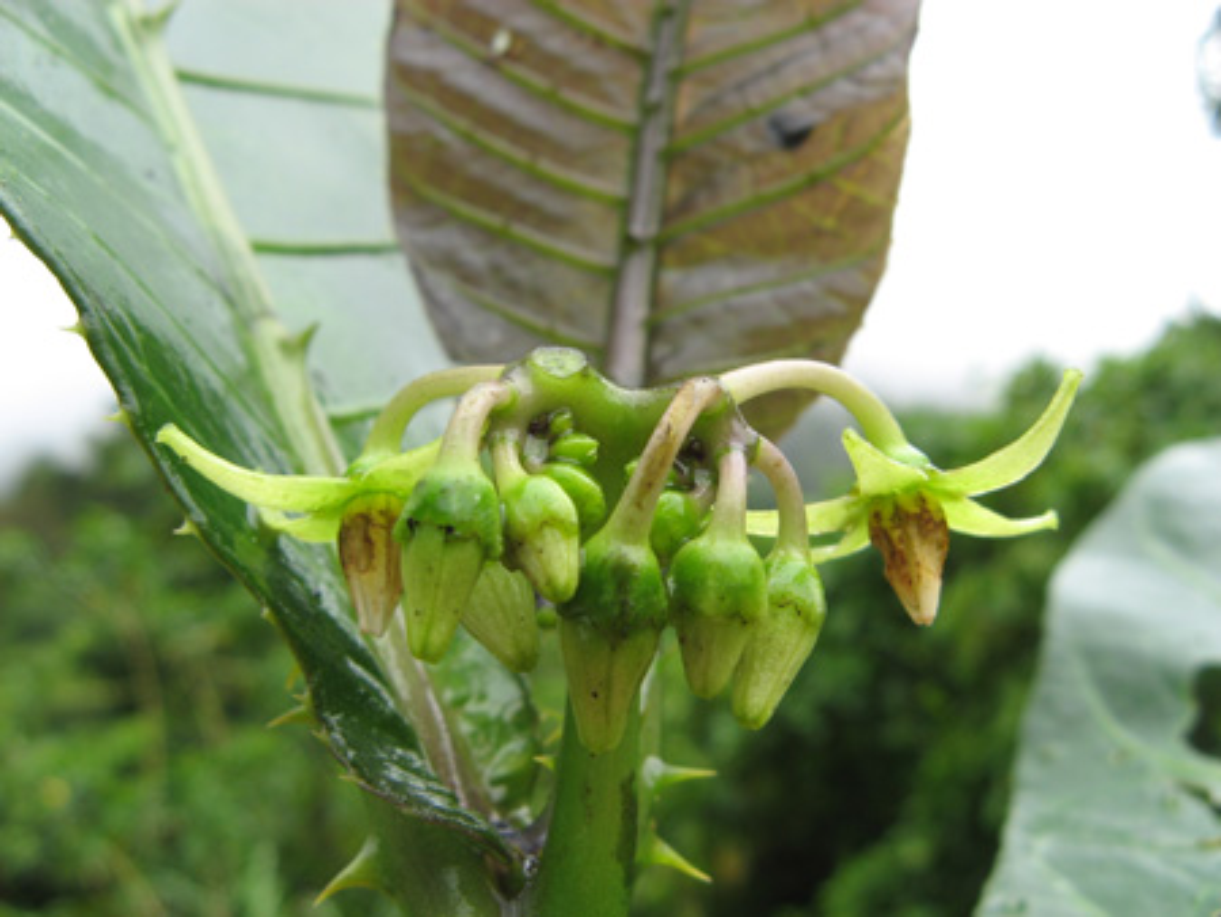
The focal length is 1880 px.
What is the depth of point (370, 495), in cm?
14.2
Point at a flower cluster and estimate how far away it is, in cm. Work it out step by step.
Position in the image: (622, 527)
Opposite edges: (158, 438), (1054, 519)
Apparent span = sqrt((1054 - 158)^2 + (519 - 438)^2) = 900 px
Actual span ≈ 6.5 cm
Depth = focal length * actual span / apparent span = 1880 * 6.5 / 900 = 13.6 cm
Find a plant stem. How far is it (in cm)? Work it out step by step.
Position in the image: (828, 386)
Opposite edges: (733, 370), (910, 446)
Apparent span = sqrt((910 - 733)^2 + (446 - 370)^2) = 193 px
Actual span ≈ 1.5 cm
Depth = focal length * actual span / apparent span = 1880 * 1.5 / 193 = 14.6 cm
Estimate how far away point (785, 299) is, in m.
0.192
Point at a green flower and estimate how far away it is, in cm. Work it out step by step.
Position in the image: (926, 505)
Opposite edges: (755, 533), (1075, 394)
Apparent span = sqrt((1075 - 755)^2 + (533 - 394)^2) = 349 px
Actual span ≈ 2.7 cm
Depth = focal length * actual span / apparent span = 1880 * 2.7 / 349 = 14.5 cm
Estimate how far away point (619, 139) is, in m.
0.193
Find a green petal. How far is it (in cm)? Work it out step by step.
Position in the image: (259, 481)
Opposite edges: (158, 440), (340, 505)
Apparent span = sqrt((340 - 158)^2 + (505 - 440)^2) = 193 px
Actual span ≈ 1.4 cm
Depth = focal length * actual span / apparent span = 1880 * 1.4 / 193 = 13.6 cm
